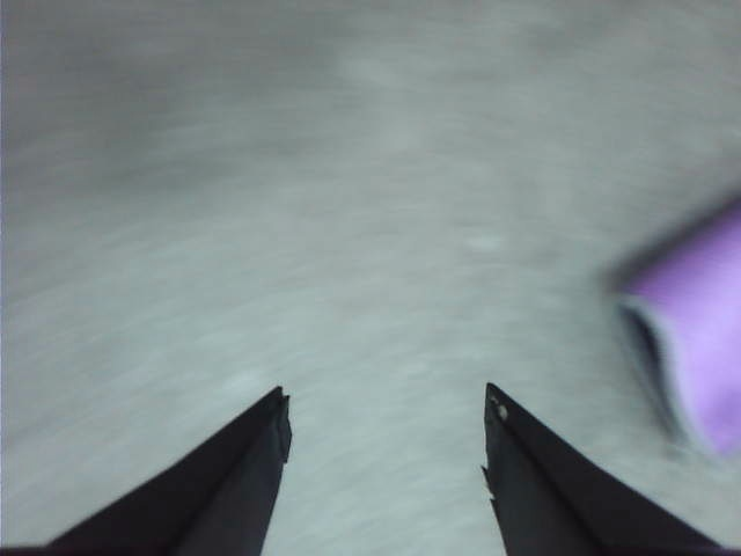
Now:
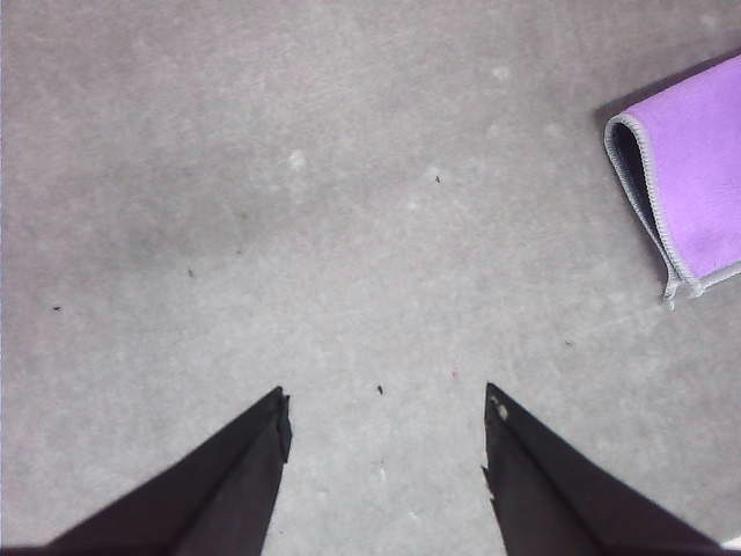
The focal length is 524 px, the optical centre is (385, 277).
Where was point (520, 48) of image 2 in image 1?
[505, 209]
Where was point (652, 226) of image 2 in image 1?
[663, 395]
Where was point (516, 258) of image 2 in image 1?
hidden
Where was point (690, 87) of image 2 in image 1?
[726, 253]
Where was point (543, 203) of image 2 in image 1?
[538, 385]
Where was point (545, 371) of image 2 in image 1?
hidden
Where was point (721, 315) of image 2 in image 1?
[729, 458]
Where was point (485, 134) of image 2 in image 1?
[465, 323]
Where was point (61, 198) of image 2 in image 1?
out of view
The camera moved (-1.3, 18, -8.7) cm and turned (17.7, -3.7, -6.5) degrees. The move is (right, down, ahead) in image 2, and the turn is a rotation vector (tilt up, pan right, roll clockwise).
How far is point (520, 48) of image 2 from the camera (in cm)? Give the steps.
Match in image 1: (505, 209)
Lens distortion: small
Without the rotation = (505, 209) rotated by (-17.7, 3.7, 6.5) degrees = (541, 389)
Shift in y = 389 - 48 = 341 px
Pixels from centre = 389 - 277 = 112 px
Depth = (focal length * move down - pixels from centre * move ahead) / shift = (524 * 18 - 112 * (-8.7)) / 341 = (9432 - (-974.4)) / 341 = 10406.4 / 341 = 30.5 cm
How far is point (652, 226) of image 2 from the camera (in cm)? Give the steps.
Match in image 1: (663, 395)
Lens distortion: small
Without the rotation = (663, 395) rotated by (-17.7, 3.7, 6.5) degrees = (725, 635)
Shift in y = 635 - 226 = 409 px
Pixels from centre = 635 - 277 = 358 px
Depth = (focal length * move down - pixels from centre * move ahead) / shift = (524 * 18 - 358 * (-8.7)) / 409 = (9432 - (-3114.6)) / 409 = 12546.6 / 409 = 30.7 cm
